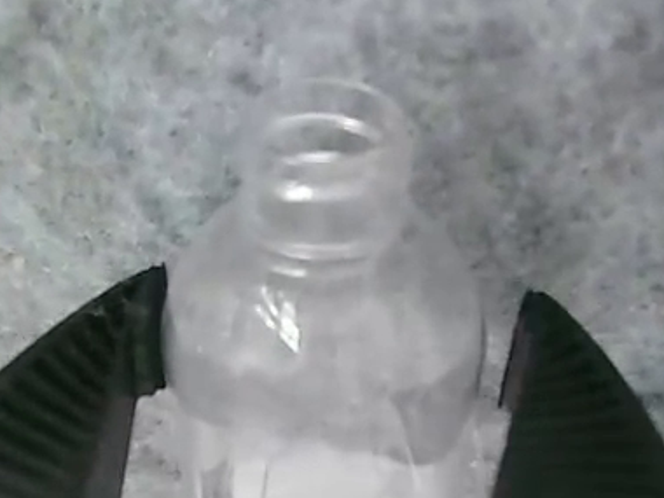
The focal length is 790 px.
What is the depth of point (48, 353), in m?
0.11
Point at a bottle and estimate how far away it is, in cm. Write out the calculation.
Pixel: (324, 332)
Edge pixels: (165, 335), (483, 335)
Apparent size = 483 - 165 = 318 px
True size ≈ 4.7 cm
Distance = focal length × true size / apparent size = 790 × 4.7 / 318 = 11.7 cm
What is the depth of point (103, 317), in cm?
11.5
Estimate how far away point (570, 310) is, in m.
0.12
